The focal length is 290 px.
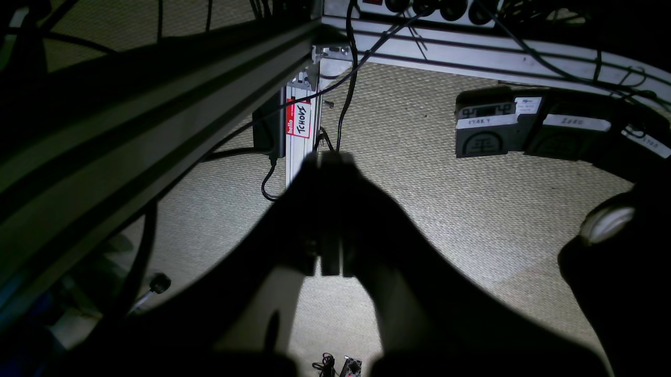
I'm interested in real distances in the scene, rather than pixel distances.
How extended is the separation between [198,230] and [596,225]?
102.3 centimetres

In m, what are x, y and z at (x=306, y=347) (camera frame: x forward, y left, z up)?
(1.247, 0.129, -0.693)

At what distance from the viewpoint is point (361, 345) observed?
115.1 centimetres

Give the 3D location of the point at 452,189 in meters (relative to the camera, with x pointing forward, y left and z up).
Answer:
(0.647, -0.260, -0.002)

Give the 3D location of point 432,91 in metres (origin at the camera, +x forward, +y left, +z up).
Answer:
(0.535, -0.178, 0.182)

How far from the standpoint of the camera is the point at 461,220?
0.692m

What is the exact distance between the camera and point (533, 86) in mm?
483

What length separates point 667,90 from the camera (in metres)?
0.420

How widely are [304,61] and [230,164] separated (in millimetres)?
419

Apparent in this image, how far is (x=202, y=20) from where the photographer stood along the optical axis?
0.560 metres

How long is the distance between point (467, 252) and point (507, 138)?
1.116 ft

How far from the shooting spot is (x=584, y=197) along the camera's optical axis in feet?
1.952

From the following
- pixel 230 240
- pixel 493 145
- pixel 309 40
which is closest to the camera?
pixel 309 40

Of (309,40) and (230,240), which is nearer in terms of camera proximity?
(309,40)

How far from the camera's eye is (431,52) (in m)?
0.453

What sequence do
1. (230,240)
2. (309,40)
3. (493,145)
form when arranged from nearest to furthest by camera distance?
(309,40) → (493,145) → (230,240)

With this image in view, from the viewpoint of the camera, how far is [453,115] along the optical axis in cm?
55.2

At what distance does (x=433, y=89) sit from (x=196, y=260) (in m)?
0.936

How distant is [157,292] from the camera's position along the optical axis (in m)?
1.149

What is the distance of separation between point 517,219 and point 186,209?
2.920ft

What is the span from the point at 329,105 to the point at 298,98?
0.084m

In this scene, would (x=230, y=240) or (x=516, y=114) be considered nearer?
(x=516, y=114)

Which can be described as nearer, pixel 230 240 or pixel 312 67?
pixel 312 67
